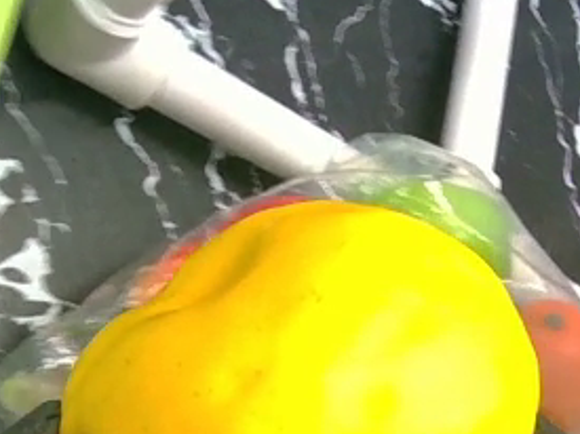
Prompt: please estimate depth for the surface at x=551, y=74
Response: 0.530 meters

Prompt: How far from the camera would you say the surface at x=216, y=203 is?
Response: 0.365 meters

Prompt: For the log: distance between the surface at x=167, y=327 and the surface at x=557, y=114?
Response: 0.445 meters

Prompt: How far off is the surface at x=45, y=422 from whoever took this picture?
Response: 0.131 meters

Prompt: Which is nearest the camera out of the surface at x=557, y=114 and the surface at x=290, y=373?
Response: the surface at x=290, y=373

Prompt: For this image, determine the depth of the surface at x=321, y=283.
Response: 0.117 meters

